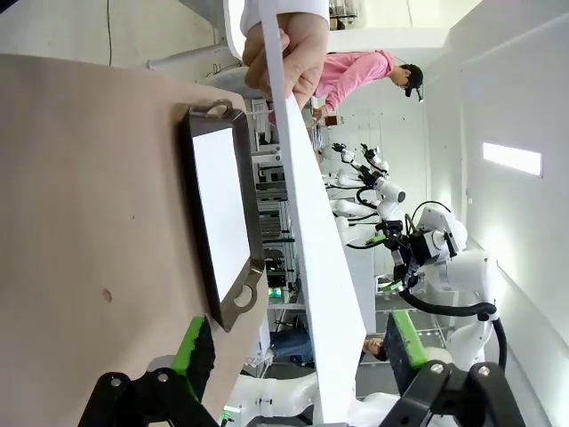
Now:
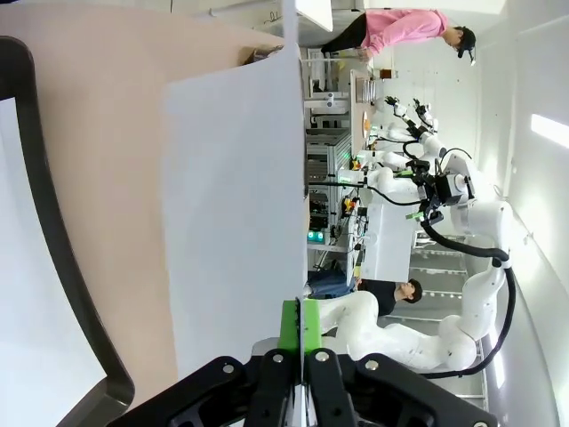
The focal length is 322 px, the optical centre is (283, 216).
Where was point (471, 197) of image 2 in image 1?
[453, 255]
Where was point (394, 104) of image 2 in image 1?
[341, 150]
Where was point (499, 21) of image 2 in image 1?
[442, 54]
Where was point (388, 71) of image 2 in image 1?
[334, 118]
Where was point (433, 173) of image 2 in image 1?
[405, 231]
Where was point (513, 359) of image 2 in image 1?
hidden
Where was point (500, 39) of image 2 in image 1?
[443, 72]
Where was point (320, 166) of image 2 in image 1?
[272, 222]
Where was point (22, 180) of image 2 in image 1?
out of view
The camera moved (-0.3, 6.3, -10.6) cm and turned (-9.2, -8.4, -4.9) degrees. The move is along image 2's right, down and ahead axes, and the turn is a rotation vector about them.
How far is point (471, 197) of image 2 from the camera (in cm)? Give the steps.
Match in image 1: (453, 255)
Lens distortion: too large to triangulate
Depth by eye ~ 67.5 cm
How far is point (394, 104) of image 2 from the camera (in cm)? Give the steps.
Match in image 1: (341, 150)
Lens distortion: too large to triangulate
Depth by eye ~ 427.7 cm
